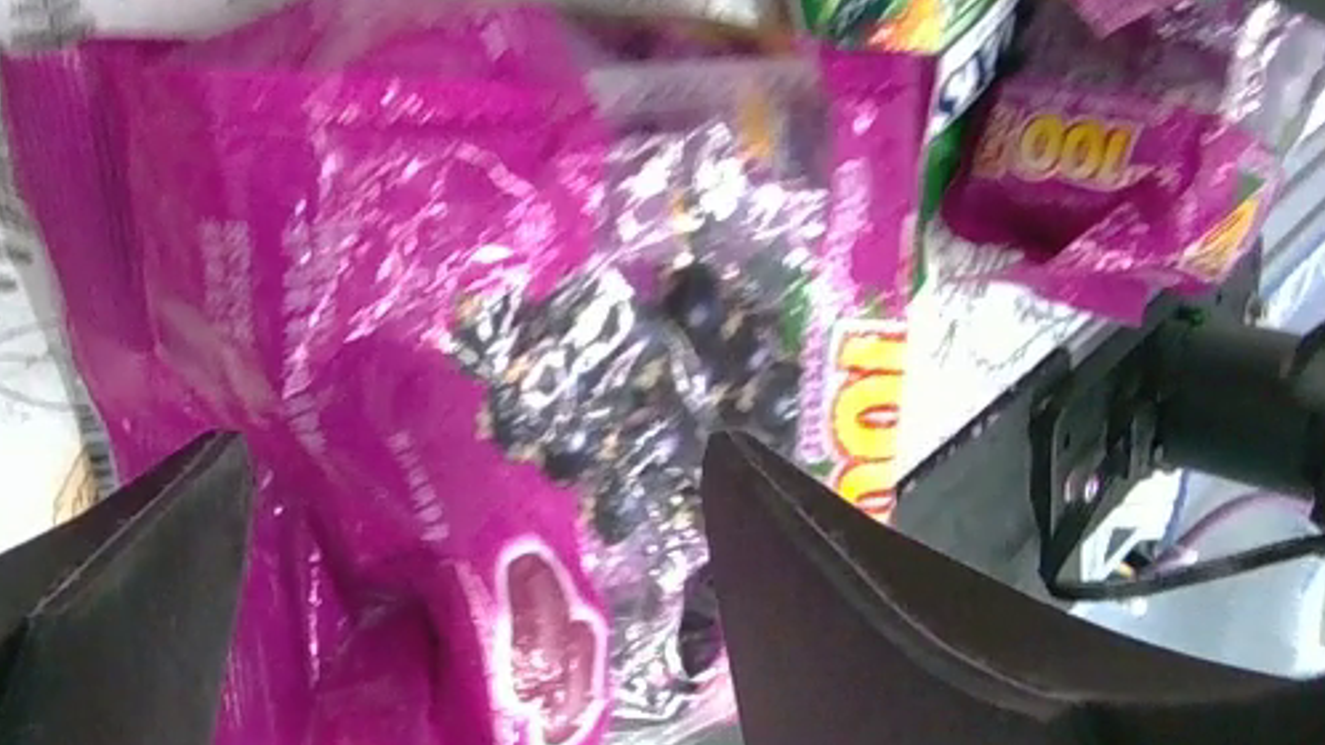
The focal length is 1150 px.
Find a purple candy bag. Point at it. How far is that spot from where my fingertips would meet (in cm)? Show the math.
Where the fingertips would meet: pixel (480, 442), depth ≈ 14.9 cm
Purple candy bag: pixel (1116, 184), depth ≈ 29.0 cm
Forward = object depth - fingertip depth = 29.0 - 14.9 = 14.1 cm
Right of the fingertips ≈ 16.0 cm
Down from the fingertips ≈ -4.7 cm
Straight-line distance = √(forward² + right² + down²) = √(14.1² + 16.0² + (-4.7)²) = 21.8 cm
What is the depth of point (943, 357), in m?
0.364
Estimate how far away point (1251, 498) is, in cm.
54.2
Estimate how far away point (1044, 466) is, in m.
0.415
